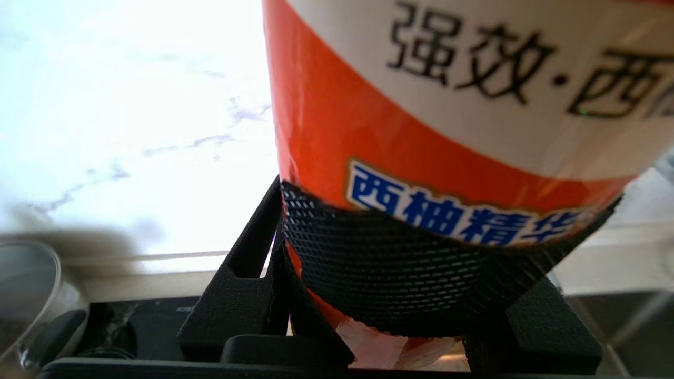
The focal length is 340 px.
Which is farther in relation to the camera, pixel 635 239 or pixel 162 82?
pixel 635 239

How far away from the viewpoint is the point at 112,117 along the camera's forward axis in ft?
1.42

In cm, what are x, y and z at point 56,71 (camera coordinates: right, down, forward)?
(-32.5, -14.0, 38.7)

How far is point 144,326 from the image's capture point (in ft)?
1.85

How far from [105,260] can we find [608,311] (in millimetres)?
940

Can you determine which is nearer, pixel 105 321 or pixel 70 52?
pixel 70 52

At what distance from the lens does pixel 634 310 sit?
0.63m

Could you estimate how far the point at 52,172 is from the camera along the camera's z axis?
18.97 inches

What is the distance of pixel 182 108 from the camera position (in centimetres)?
42.9

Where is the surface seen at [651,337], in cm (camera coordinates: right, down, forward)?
(58.6, 27.3, 63.8)

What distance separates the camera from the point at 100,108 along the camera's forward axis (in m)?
0.42

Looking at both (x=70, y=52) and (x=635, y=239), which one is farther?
(x=635, y=239)

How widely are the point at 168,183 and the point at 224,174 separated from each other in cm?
8.8

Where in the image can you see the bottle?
(447,105)

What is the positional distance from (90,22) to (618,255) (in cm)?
87.4

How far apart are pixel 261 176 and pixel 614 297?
645mm

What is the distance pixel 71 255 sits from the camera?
1.994ft

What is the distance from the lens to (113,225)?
567 mm
